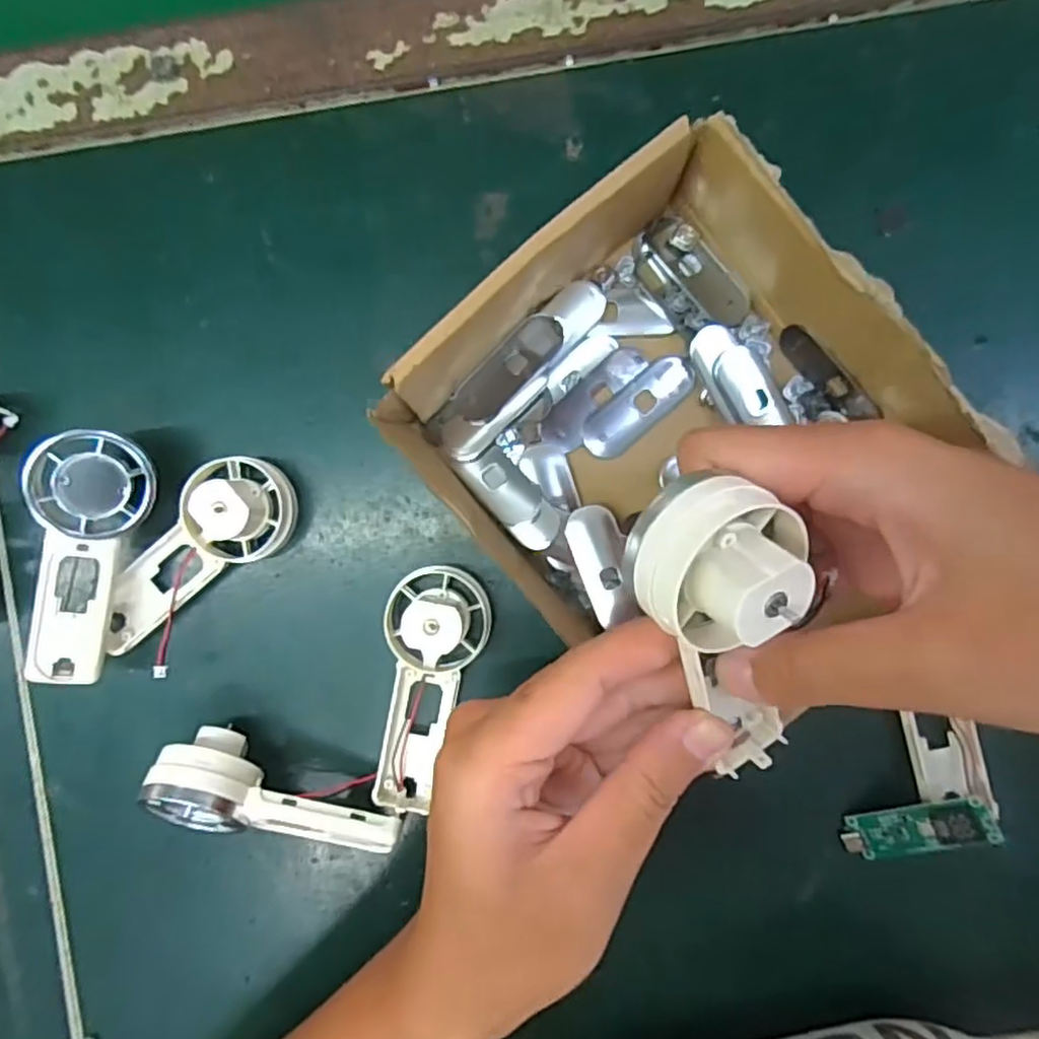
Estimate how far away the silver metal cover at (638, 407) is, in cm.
26.5
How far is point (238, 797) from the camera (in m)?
0.243
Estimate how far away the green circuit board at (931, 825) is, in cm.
25.7
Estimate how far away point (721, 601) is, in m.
0.159
